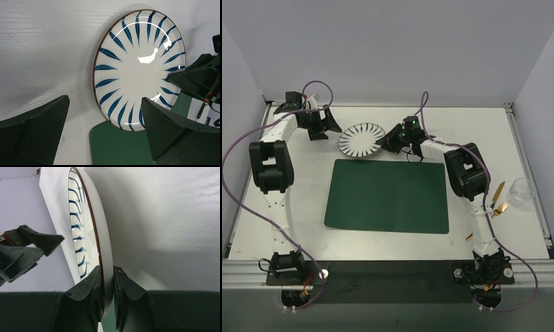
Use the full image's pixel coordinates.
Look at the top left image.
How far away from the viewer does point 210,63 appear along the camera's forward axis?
0.885 feet

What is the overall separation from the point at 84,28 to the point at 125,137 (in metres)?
0.239

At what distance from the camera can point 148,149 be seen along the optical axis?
39.6 cm

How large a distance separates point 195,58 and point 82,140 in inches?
15.96

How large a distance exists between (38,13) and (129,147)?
0.318 m

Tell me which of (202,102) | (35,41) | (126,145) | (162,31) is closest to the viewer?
(35,41)

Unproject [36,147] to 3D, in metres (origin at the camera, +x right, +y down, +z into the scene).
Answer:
(-0.046, 0.041, 0.085)

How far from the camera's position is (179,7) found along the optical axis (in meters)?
0.285

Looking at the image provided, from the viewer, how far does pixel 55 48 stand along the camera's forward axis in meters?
0.154

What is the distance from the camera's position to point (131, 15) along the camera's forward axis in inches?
7.60

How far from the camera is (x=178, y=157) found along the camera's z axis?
72mm

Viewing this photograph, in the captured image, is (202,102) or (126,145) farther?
(202,102)

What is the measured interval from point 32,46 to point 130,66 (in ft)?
0.460

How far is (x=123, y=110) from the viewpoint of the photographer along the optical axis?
0.741ft

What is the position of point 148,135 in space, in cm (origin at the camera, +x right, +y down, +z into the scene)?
(3.6, 4.7, 12.3)

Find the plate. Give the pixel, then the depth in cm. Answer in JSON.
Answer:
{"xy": [139, 65], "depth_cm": 23.3}

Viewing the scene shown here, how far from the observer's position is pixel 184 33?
0.328 meters
